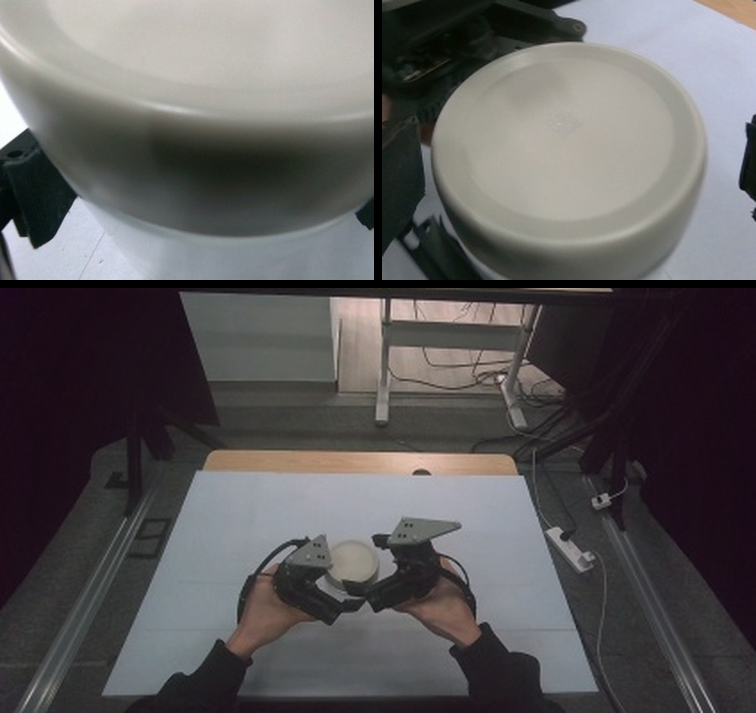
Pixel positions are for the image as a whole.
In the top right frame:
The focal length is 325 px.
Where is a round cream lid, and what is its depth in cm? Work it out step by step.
Position in the image: (569, 133)
Endpoints: (433, 164), (706, 164)
Apparent size = 706 − 433 = 273 px
Actual size ≈ 6.5 cm
Distance from the camera = focal length × actual size / apparent size = 325 × 6.5 / 273 = 7.7 cm
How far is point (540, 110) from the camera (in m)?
0.088
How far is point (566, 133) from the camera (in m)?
0.083
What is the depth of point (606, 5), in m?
0.513
